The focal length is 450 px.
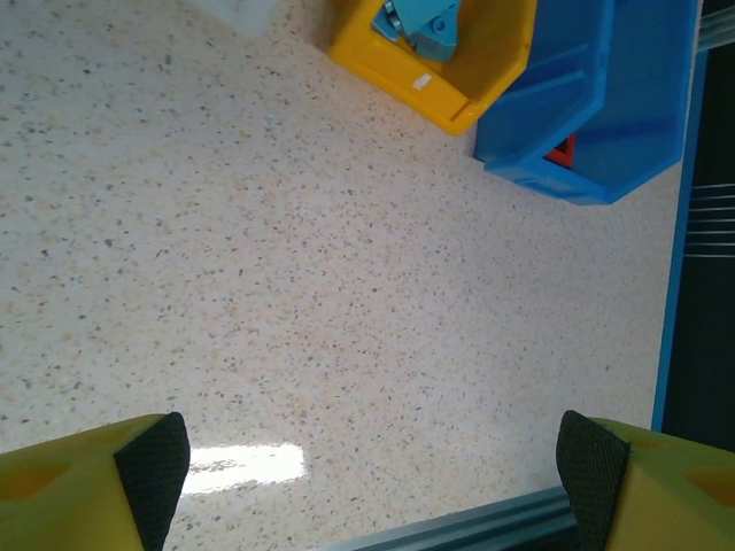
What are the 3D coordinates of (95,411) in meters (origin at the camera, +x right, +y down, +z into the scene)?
(-0.142, 0.072, 0.232)

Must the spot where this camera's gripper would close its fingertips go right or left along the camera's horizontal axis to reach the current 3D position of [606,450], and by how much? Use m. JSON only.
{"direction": "right", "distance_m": 0.039}

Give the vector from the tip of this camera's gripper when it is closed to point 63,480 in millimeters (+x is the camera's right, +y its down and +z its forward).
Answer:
(-45, -5, -30)

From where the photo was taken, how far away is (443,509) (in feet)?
1.292

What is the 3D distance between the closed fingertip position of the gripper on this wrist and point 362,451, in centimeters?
26.3

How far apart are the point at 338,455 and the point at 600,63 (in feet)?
1.074

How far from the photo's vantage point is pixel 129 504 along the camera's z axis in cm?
7.2

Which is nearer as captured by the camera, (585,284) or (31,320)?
(31,320)

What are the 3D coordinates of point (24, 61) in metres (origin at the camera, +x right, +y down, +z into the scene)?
(-0.160, -0.100, 0.207)

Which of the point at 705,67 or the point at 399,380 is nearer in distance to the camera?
the point at 399,380

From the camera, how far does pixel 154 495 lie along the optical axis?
0.080 m

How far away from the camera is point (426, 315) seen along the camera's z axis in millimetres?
368

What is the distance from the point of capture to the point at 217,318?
267 mm

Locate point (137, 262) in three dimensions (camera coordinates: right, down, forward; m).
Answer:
(-0.124, -0.007, 0.240)

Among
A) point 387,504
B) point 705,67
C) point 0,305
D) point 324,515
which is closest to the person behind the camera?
point 0,305

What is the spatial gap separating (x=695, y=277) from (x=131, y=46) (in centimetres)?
79.1

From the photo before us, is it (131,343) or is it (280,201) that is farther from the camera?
(280,201)

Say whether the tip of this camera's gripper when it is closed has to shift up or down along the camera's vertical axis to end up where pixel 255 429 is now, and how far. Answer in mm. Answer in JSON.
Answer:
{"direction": "down", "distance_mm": 65}

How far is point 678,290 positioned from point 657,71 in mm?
421

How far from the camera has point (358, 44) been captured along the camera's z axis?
0.267 meters

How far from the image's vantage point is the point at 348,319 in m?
0.323

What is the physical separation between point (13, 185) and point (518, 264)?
392 millimetres

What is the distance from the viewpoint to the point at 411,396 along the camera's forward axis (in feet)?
1.192

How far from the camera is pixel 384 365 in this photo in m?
0.344

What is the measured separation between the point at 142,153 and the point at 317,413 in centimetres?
19.8

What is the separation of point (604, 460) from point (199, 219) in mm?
237

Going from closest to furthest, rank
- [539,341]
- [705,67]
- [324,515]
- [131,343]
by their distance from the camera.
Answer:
[131,343] → [324,515] → [539,341] → [705,67]
